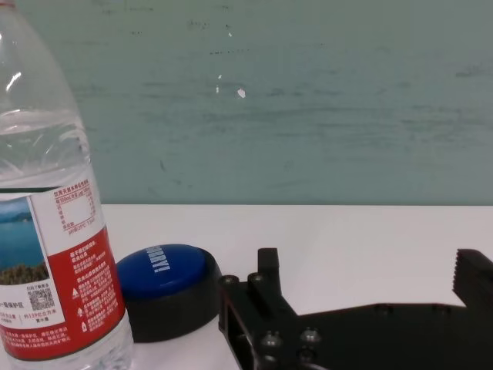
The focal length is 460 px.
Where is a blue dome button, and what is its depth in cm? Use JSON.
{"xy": [163, 283], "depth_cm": 29.9}
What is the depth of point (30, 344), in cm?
23.1
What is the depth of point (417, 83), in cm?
43.9
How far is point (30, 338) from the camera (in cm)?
23.0
